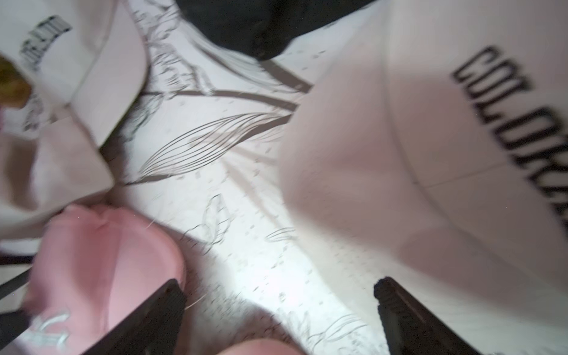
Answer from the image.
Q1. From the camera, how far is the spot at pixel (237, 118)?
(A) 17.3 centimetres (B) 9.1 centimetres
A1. A

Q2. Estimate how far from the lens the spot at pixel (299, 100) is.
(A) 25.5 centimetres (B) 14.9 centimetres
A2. B

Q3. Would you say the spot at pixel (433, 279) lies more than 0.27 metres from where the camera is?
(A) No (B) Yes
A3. A

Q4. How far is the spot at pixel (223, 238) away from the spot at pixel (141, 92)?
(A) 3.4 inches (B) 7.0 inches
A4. B

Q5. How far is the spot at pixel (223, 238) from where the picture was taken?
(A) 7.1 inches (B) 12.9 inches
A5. A

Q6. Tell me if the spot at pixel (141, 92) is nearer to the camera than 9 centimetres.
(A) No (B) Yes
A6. A

